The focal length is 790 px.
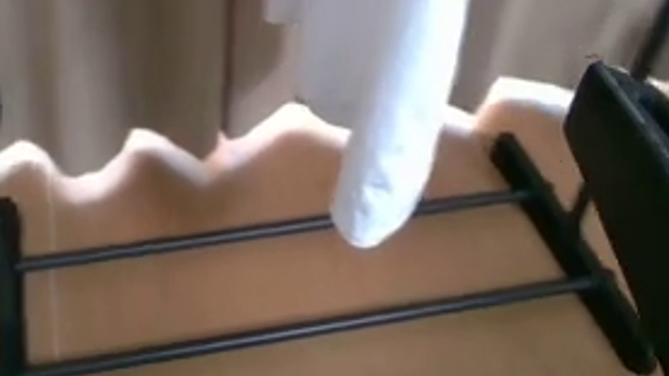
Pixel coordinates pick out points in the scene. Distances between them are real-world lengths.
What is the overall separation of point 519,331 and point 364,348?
0.205 m

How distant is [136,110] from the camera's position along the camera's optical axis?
113.5cm

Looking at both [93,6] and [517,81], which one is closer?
[93,6]

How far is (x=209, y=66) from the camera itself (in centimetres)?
108.2

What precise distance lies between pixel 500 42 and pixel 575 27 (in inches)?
4.37

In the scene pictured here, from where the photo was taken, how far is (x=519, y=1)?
1151mm

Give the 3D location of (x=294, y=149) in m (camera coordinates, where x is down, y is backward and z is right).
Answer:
(-0.064, -1.273, -0.069)

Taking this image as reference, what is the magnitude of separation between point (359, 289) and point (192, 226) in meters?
0.252

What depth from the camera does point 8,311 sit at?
3.131 feet

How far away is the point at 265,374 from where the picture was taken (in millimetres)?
967

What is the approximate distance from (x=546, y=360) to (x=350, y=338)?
0.243 m

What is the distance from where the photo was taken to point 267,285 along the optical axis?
106.7 centimetres

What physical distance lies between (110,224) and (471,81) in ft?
1.913

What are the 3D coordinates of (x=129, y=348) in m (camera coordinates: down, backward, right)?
(0.198, -0.967, -0.256)

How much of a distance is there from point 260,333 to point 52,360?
259 mm

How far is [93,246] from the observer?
1.068m

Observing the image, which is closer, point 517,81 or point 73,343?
point 73,343

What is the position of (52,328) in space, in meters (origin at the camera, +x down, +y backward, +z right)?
(0.177, -0.966, -0.357)

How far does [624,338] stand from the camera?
1.058 m

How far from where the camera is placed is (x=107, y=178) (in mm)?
1166
